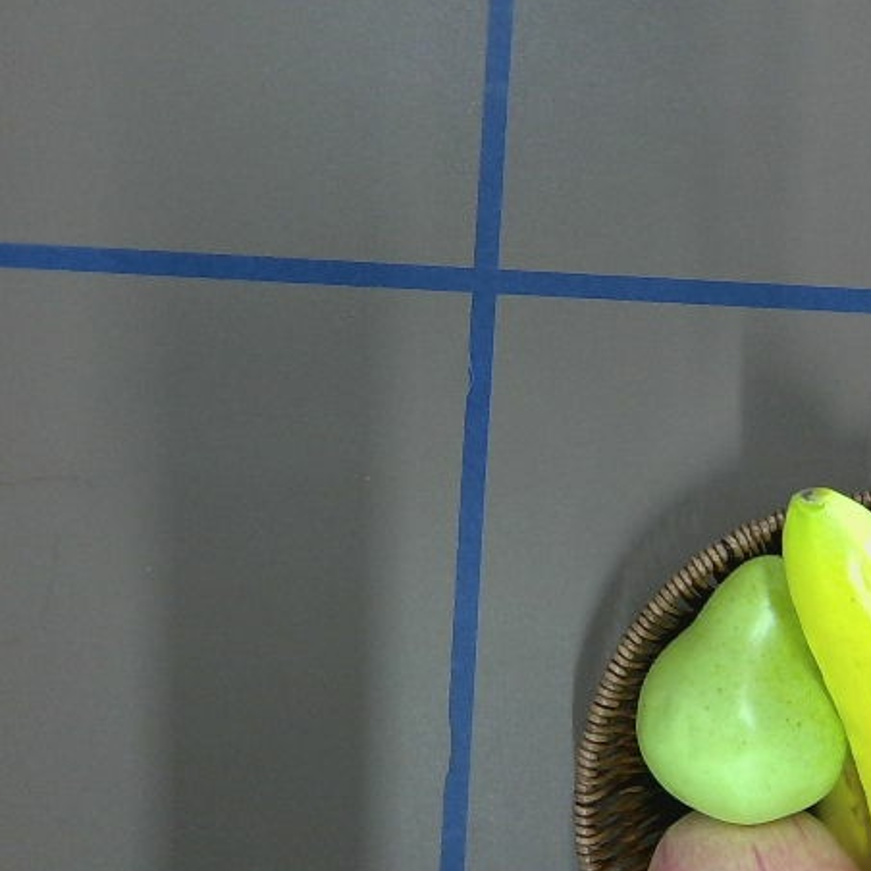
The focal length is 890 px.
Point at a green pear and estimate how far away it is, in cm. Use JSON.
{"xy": [740, 704], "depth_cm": 29.9}
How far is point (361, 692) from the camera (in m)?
0.367
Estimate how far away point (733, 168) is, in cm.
36.6
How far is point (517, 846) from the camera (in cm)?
36.9
